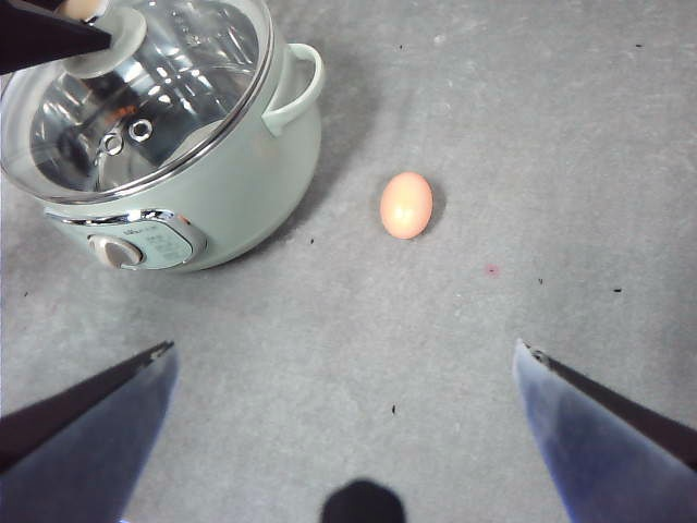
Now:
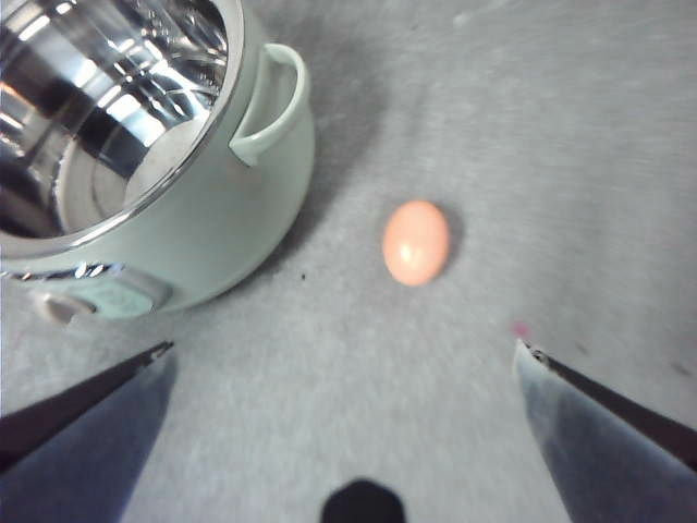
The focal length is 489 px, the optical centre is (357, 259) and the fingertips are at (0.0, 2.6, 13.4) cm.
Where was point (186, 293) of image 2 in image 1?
[217, 246]
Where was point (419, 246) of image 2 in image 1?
[410, 206]
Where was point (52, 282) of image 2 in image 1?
[110, 226]
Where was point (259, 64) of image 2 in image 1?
[284, 58]
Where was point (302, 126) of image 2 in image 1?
[313, 115]
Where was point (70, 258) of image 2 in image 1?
[123, 205]
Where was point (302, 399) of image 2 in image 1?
[314, 333]
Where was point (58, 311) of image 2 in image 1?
[113, 256]
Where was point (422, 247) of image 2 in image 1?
[412, 208]
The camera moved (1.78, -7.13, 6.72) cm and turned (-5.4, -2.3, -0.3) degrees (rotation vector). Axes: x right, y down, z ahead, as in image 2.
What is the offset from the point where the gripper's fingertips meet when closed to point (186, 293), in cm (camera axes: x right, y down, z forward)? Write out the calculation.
Match in image 1: (217, 246)
Lens distortion: small
Without the rotation = (217, 246) rotated by (5.4, 2.3, 0.3) degrees = (237, 199)
Shift in y = 199 - 293 = -94 px
Pixels from centre = 199 - 259 = -60 px
Depth = (focal length · move down - pixels from centre · move ahead) / shift = (489 · (-7.13) - (-60) · 6.72) / (-94) = (-3486.57 - (-403.2)) / (-94) = -3083.37 / (-94) = 32.8 cm
Right of the camera = (x - centre x) · depth / focal length = (186 - 357) · 32.8 / 489 = -11.5 cm
Down from the camera = (y - centre y) · depth / focal length = (293 - 259) · 32.8 / 489 = 2.3 cm
From the fingertips = (right, down, depth) - fingertips = (-11.5, 2.3, 32.8) - (0.0, 2.6, 13.4) = (-11.5, -0.3, 19.4) cm
Would the fingertips close on that exact spot? no
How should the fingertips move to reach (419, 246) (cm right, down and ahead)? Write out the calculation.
Match in image 1: (410, 206)
Lens distortion: small
Without the rotation = (410, 206) rotated by (5.4, 2.3, 0.3) degrees = (431, 159)
Shift in y = 159 - 246 = -87 px
Pixels from centre = 159 - 259 = -100 px
Depth = (focal length · move down - pixels from centre · move ahead) / shift = (489 · (-7.13) - (-100) · 6.72) / (-87) = (-3486.57 - (-672)) / (-87) = -2814.57 / (-87) = 32.4 cm
Right of the camera = (x - centre x) · depth / focal length = (419 - 357) · 32.4 / 489 = 4.1 cm
Down from the camera = (y - centre y) · depth / focal length = (246 - 259) · 32.4 / 489 = -0.9 cm
From the fingertips = (right, down, depth) - fingertips = (4.1, -0.9, 32.4) - (0.0, 2.6, 13.4) = (4.1, -3.5, 19.0) cm
Would the fingertips close on that exact spot? no
